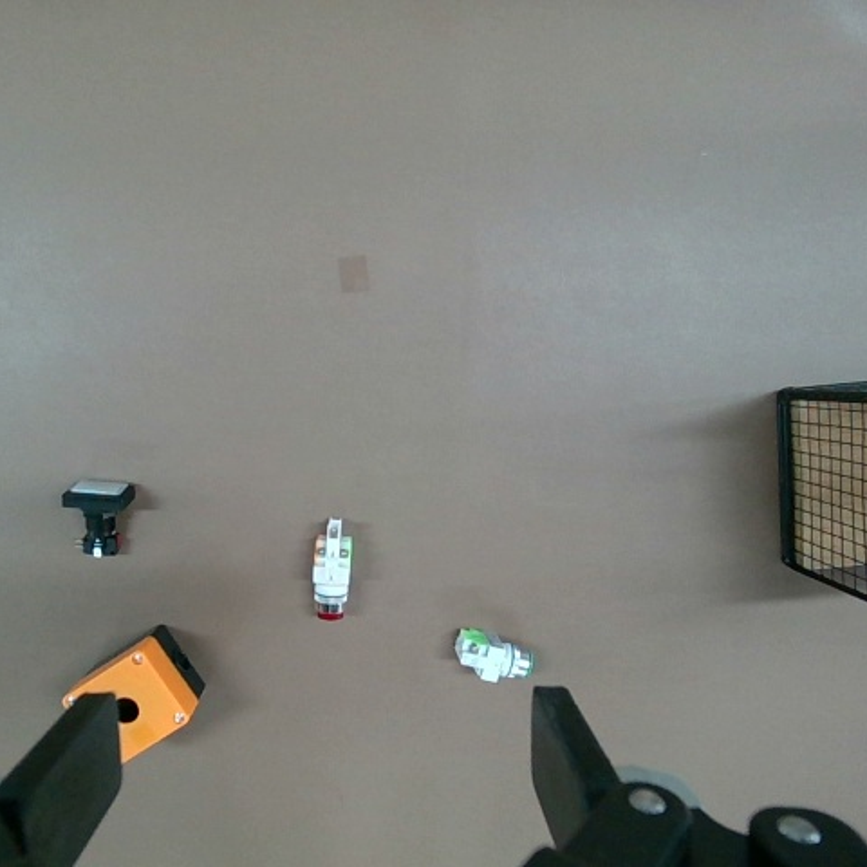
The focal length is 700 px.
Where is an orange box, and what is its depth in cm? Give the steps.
Pixel: (134, 690)
Edge pixels: (110, 660), (163, 738)
Apparent span = √((163 − 110)² + (738 − 660)²) = 94 px
Actual span ≈ 7.5 cm
Depth = focal length × actual span ÷ apparent span = 700 × 7.5 ÷ 94 = 55.9 cm
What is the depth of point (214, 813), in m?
0.632
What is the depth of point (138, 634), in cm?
61.4
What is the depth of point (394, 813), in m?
0.636
